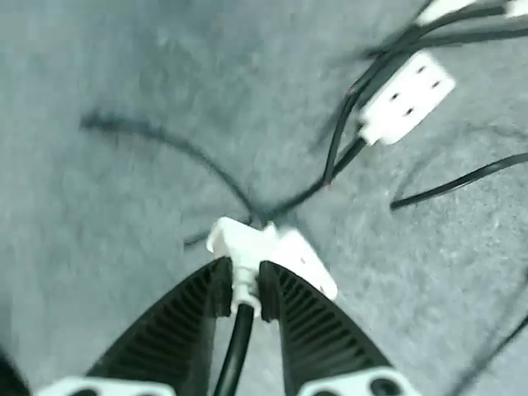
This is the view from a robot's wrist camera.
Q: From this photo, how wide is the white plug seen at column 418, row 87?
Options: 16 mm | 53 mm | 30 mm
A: 30 mm
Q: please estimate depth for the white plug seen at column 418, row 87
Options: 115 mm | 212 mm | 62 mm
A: 212 mm
